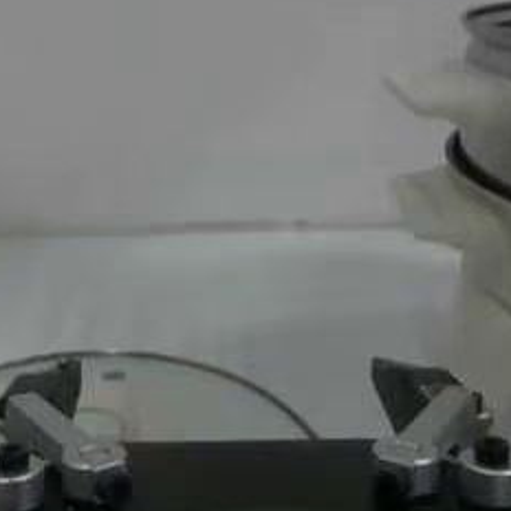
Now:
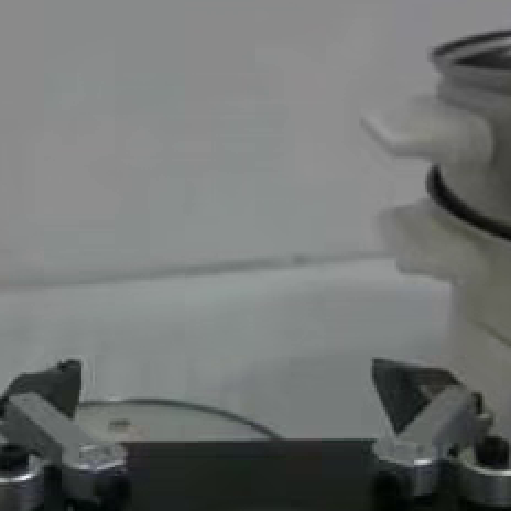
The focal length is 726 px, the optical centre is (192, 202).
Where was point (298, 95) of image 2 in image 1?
[312, 56]
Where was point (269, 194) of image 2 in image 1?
[275, 156]
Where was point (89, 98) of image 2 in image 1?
[98, 44]
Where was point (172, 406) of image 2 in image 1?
[167, 360]
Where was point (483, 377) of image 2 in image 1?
[488, 349]
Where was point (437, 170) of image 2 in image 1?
[457, 136]
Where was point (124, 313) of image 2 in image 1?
[120, 266]
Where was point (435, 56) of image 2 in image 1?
[466, 18]
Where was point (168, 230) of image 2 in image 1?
[170, 185]
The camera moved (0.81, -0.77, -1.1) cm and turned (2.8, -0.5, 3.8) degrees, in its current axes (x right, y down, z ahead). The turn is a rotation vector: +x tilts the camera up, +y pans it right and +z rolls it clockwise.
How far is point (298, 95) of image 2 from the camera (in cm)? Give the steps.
Match in image 1: (312, 56)
Lens distortion: small
Corrected for the turn = (312, 56) rotated by (-2.8, 0.5, -3.8) degrees = (309, 85)
Shift in x = 309 - 298 = 11 px
Pixels from centre = 309 - 192 = 117 px
Depth = (focal length × move right - pixels from centre × move ahead) / shift = (726 × 0.81 - 117 × (-1.1)) / 11 = (588.06 - (-128.7)) / 11 = 716.76 / 11 = 65.2 cm
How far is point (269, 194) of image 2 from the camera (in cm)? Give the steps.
Match in image 1: (275, 156)
Lens distortion: small
Corrected for the turn = (275, 156) rotated by (-2.8, 0.5, -3.8) degrees = (279, 186)
Shift in x = 279 - 269 = 10 px
Pixels from centre = 279 - 192 = 87 px
Depth = (focal length × move right - pixels from centre × move ahead) / shift = (726 × 0.81 - 87 × (-1.1)) / 10 = (588.06 - (-95.7)) / 10 = 683.76 / 10 = 68.4 cm
